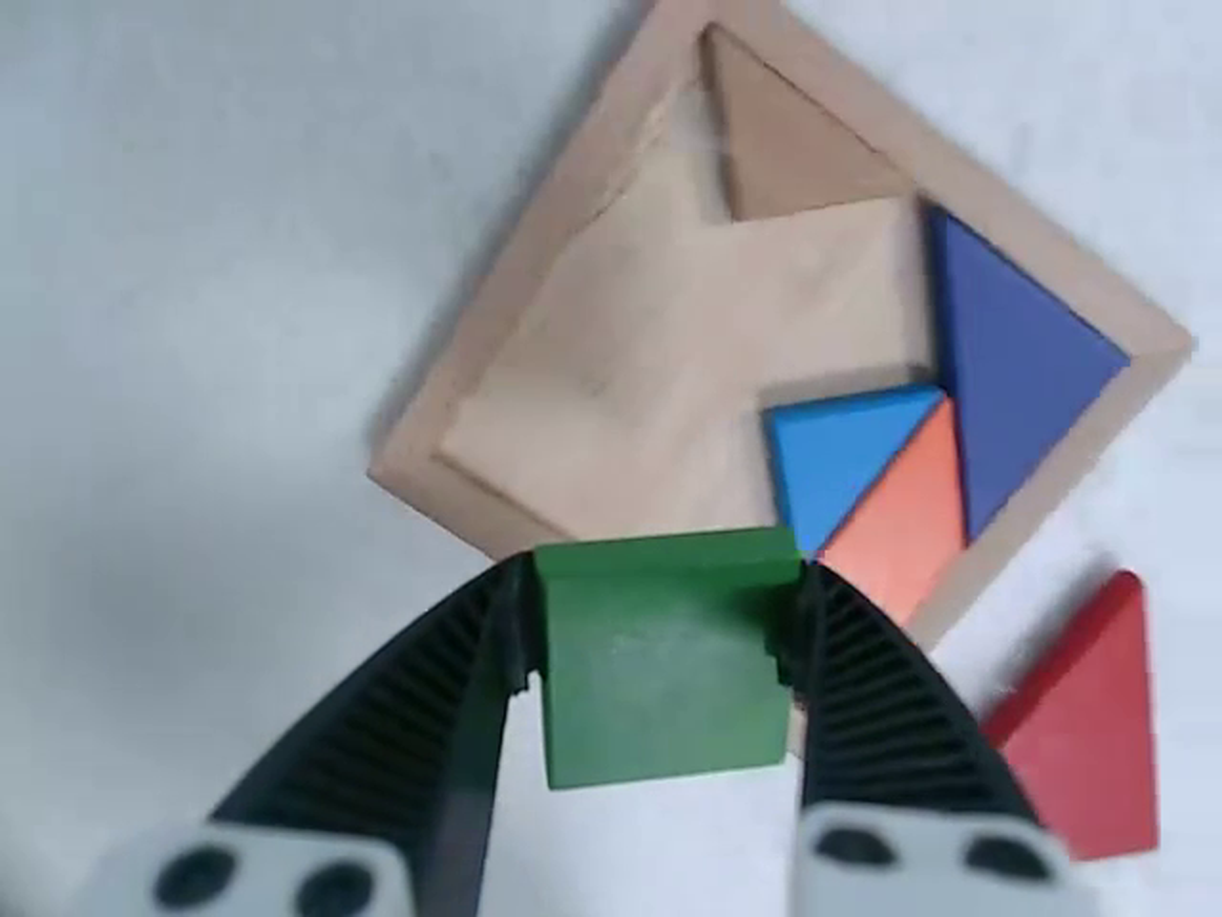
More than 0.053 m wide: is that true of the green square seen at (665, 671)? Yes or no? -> no
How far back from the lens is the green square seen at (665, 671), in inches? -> Approximately 5.0 in.
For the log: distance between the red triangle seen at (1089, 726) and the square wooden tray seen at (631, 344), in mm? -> Roughly 131 mm.
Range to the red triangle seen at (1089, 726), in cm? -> Approximately 19.1 cm.
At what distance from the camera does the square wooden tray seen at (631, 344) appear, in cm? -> That's 17.5 cm.
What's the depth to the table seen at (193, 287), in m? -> Its depth is about 0.175 m.
